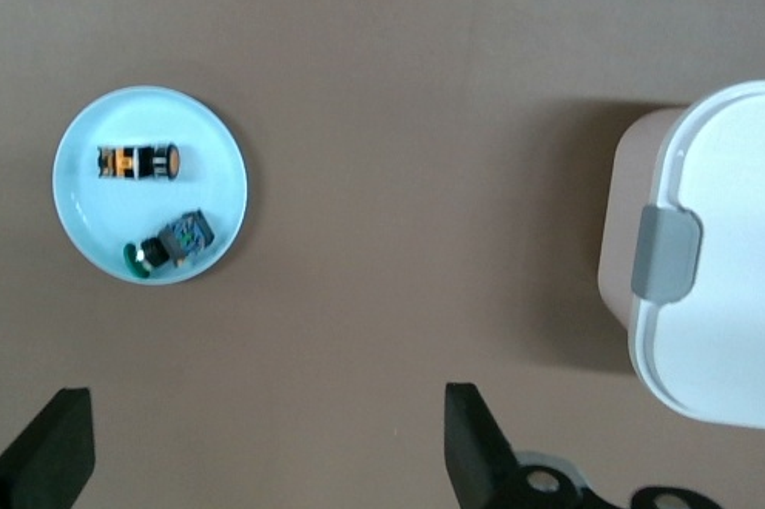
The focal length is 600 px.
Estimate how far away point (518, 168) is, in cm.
54.5
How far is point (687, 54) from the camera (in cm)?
52.0
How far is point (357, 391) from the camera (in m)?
0.59
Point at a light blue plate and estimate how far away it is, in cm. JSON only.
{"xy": [105, 213], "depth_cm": 57.8}
